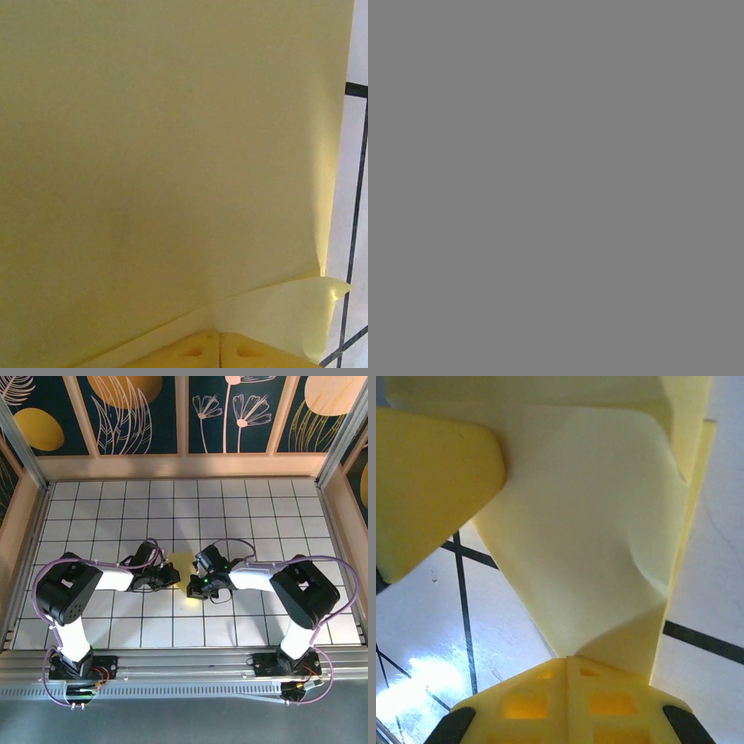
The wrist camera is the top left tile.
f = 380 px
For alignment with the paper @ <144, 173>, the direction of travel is left.
